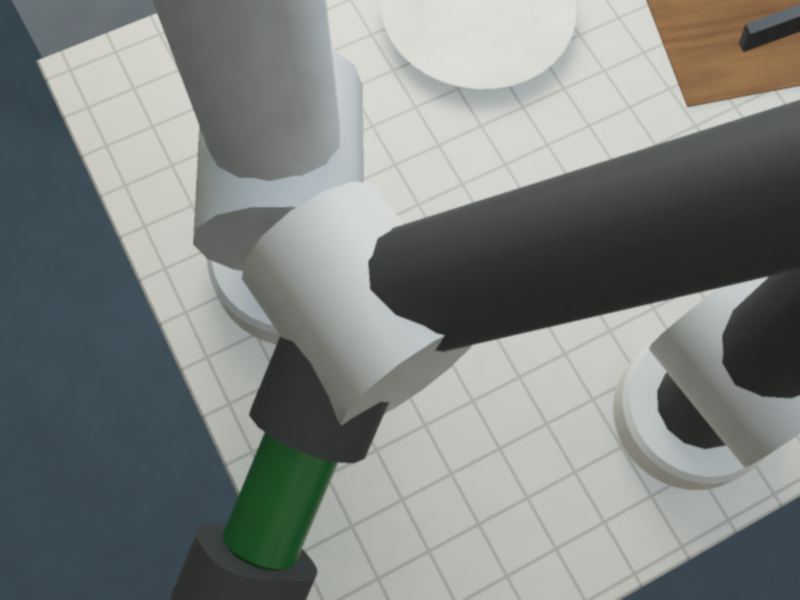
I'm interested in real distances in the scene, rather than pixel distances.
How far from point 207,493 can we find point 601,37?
2.553ft

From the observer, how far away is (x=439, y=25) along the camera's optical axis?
794mm

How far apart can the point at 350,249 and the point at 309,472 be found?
0.367 feet

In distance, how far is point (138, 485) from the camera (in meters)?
1.259

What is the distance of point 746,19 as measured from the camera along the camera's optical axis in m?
0.808

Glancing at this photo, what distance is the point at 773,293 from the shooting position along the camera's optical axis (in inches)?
18.92

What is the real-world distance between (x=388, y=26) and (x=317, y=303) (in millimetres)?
409

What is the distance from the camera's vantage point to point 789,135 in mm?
346

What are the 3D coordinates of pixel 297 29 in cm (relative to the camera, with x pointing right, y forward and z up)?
(-4.3, 40.8, 11.4)

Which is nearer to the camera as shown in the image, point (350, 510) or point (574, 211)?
point (574, 211)

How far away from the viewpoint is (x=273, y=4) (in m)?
0.383

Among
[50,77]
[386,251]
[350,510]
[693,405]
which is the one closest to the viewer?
[386,251]

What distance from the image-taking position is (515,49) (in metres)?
0.788

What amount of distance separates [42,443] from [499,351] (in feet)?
2.641

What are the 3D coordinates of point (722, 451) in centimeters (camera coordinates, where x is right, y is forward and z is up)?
(21.5, 64.5, -10.1)

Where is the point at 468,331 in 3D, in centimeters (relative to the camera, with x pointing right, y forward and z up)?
(3.0, 42.4, -1.4)

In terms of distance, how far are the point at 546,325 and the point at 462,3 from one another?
464 millimetres

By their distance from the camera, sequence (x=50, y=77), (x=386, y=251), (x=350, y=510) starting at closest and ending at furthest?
(x=386, y=251), (x=350, y=510), (x=50, y=77)

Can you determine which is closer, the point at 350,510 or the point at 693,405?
the point at 693,405

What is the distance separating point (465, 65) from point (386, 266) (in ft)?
1.282

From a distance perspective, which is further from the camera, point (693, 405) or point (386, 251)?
point (693, 405)

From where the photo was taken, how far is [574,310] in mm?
402

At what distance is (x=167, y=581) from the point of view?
121.8 centimetres
